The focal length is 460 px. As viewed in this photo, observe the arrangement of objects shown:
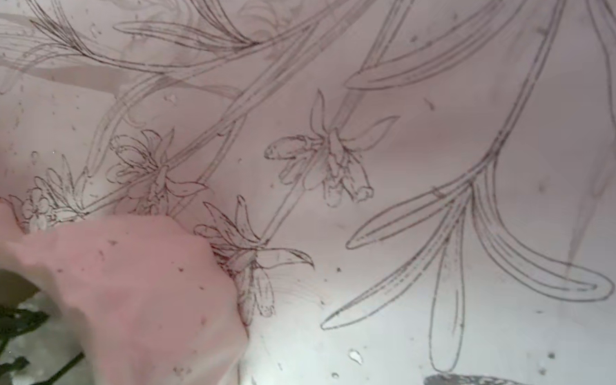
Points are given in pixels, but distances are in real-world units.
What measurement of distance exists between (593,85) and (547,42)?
1.6cm

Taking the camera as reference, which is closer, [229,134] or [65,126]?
[229,134]

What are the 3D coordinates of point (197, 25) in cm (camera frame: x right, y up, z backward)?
(-4.6, 6.5, -18.9)

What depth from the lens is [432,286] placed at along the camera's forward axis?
171 millimetres

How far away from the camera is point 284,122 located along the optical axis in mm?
181

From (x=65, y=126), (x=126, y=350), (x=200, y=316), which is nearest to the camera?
(x=126, y=350)

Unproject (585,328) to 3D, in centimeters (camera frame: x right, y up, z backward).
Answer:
(7.4, -3.6, -16.2)

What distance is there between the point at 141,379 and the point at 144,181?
0.095 meters

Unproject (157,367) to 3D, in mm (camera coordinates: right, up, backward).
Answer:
(-43, -47, -129)

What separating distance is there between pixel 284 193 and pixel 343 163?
0.078 feet

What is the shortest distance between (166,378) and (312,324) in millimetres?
64

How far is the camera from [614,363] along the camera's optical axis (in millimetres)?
161

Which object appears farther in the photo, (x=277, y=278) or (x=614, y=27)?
(x=277, y=278)

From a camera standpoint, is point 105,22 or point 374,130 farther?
point 105,22

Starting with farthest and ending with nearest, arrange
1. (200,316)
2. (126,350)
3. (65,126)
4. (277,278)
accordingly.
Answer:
(65,126), (277,278), (200,316), (126,350)

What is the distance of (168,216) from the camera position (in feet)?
0.638

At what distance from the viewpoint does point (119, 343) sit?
0.120 meters

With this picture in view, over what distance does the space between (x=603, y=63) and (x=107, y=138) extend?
6.97 inches

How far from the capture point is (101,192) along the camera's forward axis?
0.669 ft

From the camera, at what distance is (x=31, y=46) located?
0.213 meters

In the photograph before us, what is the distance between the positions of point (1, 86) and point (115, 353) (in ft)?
0.593

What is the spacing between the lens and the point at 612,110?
159 mm

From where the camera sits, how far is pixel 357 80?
0.174 metres
